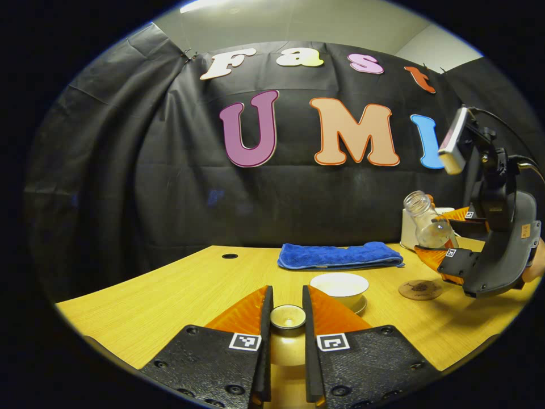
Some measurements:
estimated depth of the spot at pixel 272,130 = 56 cm
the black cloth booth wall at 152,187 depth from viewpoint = 60 cm
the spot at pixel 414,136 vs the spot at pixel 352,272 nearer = The spot at pixel 352,272
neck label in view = No
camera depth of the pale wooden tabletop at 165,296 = 26 cm
